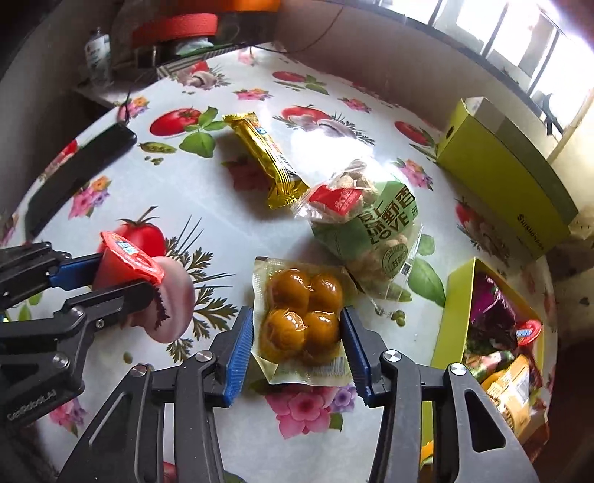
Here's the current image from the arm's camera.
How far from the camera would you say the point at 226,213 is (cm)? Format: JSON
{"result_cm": 16.0}

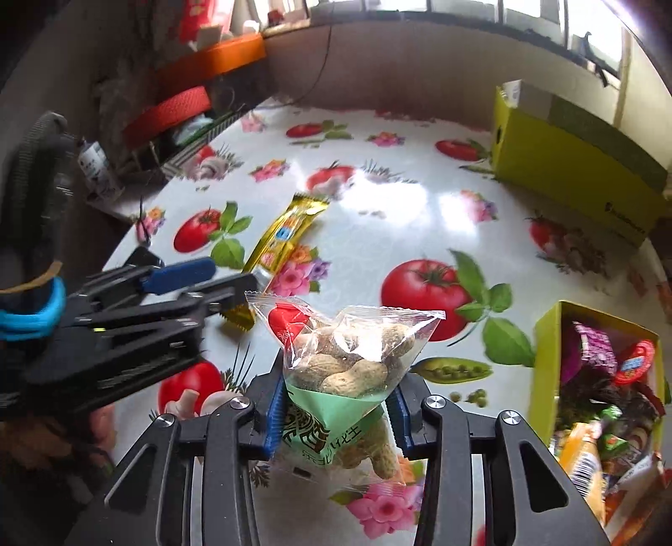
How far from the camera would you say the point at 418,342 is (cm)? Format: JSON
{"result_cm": 8.7}

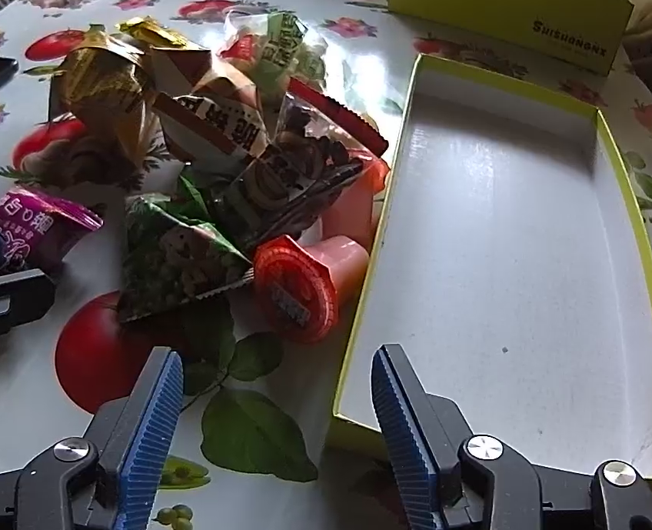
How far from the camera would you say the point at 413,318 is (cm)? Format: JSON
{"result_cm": 21.7}

